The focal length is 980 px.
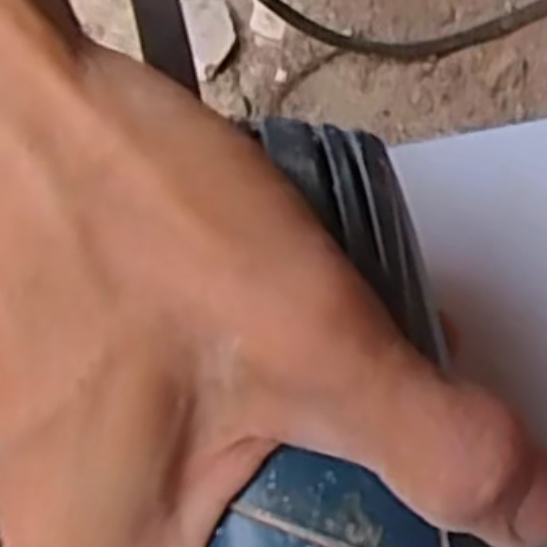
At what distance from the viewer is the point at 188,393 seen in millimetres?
164

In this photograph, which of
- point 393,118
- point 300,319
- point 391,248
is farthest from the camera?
point 393,118

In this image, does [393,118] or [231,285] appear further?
[393,118]

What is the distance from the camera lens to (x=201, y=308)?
0.156 m

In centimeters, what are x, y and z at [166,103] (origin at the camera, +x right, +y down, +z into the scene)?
(-1.8, -2.8, 16.7)

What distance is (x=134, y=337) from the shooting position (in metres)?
0.159

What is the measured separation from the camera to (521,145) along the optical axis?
287 mm

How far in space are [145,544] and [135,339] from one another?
1.41 inches

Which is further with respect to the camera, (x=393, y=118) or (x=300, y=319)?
(x=393, y=118)

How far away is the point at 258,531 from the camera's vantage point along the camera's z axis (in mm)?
171

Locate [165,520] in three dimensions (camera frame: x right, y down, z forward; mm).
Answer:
(-18, 42, 166)

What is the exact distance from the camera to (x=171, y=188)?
15.9 cm

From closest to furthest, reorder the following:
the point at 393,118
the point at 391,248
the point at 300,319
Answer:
the point at 300,319 < the point at 391,248 < the point at 393,118

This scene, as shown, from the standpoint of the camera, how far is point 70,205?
15.7 centimetres

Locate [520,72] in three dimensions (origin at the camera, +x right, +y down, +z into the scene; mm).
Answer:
(100, -81, 393)

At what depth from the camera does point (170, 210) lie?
0.157 metres

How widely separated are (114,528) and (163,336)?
1.32 inches

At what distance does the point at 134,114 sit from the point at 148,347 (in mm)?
38

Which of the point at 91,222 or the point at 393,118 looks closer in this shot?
the point at 91,222

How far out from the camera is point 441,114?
1.305 ft

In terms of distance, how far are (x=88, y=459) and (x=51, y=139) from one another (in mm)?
52

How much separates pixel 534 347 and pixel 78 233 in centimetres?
14.1
